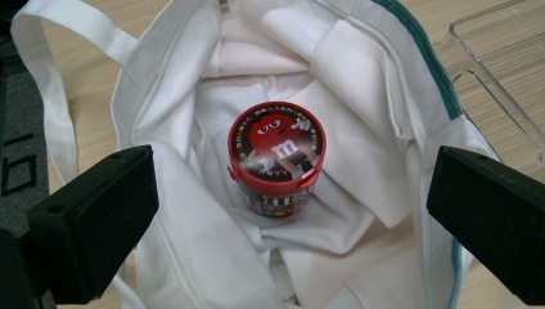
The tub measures 0.058 m across.
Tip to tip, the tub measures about 0.086 m.
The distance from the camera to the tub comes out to 0.201 m.
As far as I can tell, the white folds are 0.247 m from the camera.
